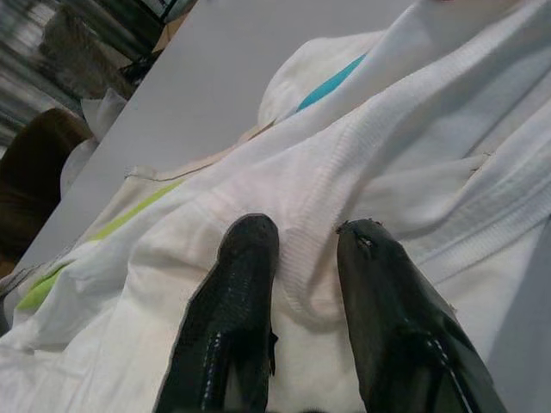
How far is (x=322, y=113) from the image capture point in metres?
0.114

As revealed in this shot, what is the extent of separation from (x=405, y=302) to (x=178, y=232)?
8.8cm

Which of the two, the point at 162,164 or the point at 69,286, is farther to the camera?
the point at 162,164

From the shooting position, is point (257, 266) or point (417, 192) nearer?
point (257, 266)

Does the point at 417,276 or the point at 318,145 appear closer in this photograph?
the point at 417,276

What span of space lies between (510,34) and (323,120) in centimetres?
5.7

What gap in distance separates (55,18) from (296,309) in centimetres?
125.0

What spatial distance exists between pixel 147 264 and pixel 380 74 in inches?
4.27

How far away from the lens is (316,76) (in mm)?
181

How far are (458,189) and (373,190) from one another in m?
0.027

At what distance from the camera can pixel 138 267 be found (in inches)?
5.55

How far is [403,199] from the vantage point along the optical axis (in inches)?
4.20

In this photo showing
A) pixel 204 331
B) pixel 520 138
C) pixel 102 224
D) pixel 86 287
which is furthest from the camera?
pixel 102 224

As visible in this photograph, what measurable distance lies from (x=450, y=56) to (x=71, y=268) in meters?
0.190

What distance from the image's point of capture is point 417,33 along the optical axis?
0.342 feet

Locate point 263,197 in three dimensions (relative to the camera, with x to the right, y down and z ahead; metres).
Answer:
(-0.005, -0.004, 0.114)

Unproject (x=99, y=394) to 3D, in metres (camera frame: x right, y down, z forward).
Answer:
(-0.064, 0.066, 0.127)

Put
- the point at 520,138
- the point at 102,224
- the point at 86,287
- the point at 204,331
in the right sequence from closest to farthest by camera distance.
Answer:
the point at 204,331
the point at 520,138
the point at 86,287
the point at 102,224

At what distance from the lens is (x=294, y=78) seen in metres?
0.191

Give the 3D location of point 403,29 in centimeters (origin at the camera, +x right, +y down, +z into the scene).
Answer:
(3.8, -5.5, 10.4)

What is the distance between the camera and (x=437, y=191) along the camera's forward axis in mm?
107

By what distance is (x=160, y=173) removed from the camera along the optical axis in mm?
327

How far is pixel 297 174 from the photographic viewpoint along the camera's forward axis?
10.9cm
